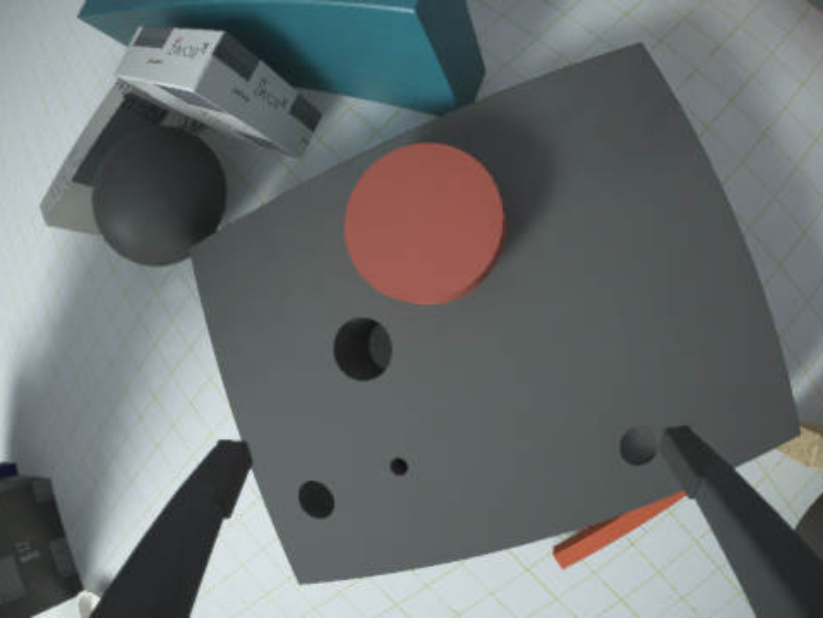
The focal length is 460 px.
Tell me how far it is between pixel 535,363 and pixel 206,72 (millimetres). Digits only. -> 146
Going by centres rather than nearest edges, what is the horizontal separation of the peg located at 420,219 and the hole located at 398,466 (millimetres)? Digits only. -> 82
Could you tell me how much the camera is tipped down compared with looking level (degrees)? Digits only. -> 74
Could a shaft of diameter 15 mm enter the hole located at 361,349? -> Yes.
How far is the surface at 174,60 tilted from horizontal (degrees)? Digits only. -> 0
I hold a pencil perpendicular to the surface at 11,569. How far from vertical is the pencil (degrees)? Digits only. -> 90
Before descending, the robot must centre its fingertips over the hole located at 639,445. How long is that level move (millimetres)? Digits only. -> 50
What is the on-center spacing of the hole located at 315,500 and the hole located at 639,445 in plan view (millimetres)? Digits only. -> 116
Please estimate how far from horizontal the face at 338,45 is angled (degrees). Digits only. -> 90
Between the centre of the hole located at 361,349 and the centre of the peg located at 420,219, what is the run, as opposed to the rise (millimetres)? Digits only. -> 47
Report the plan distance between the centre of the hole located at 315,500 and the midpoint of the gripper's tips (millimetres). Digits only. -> 74
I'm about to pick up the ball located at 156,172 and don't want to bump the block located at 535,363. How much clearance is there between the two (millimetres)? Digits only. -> 3
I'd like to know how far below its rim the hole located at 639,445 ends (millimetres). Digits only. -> 4
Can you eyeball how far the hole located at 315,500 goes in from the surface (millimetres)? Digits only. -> 12
